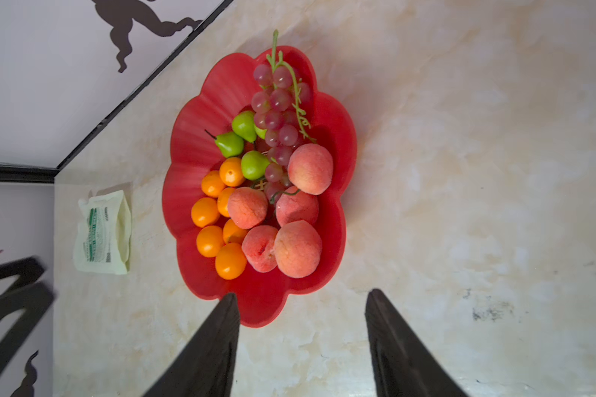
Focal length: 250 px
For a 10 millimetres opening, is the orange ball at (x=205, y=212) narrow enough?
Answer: nope
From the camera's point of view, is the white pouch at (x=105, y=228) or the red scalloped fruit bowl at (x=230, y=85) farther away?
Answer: the white pouch
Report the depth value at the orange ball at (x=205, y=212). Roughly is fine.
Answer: 296 millimetres
